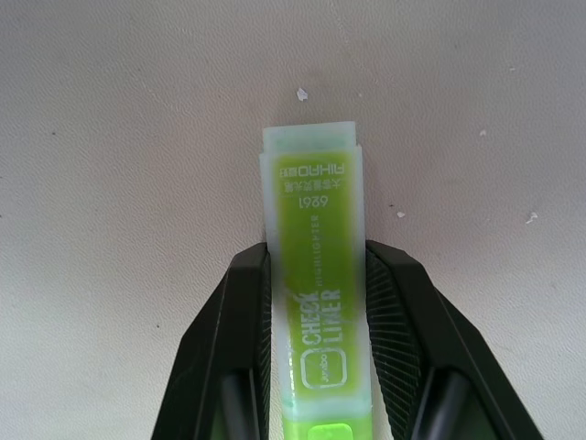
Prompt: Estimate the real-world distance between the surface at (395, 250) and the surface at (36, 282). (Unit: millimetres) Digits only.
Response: 100

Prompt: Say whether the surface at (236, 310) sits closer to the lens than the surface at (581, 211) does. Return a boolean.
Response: True

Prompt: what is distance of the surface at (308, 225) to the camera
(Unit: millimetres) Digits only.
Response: 85

